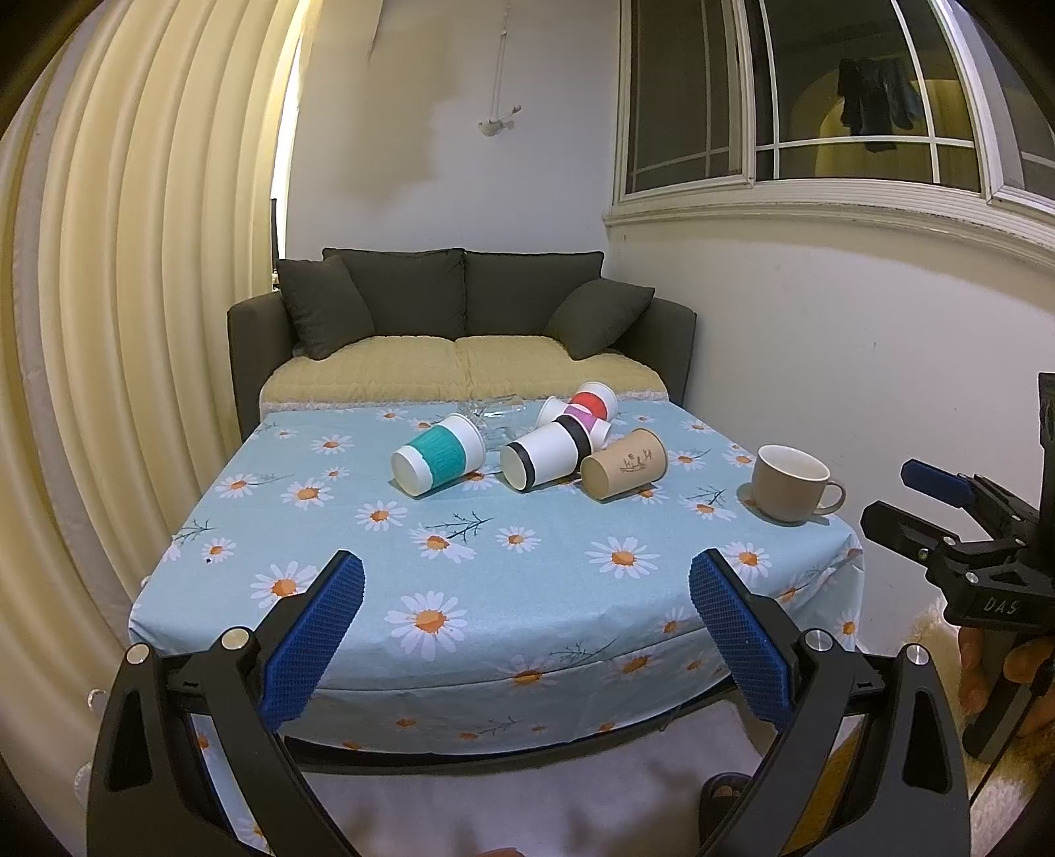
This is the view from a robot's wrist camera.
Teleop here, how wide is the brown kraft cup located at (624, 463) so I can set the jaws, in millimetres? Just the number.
62
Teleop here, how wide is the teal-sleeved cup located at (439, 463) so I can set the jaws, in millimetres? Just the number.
63
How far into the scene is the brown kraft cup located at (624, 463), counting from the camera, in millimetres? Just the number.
448
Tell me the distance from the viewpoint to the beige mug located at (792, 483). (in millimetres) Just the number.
393
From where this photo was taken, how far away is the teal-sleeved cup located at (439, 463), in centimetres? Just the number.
43.4
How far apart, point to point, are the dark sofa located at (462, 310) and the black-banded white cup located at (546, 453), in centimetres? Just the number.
116.5
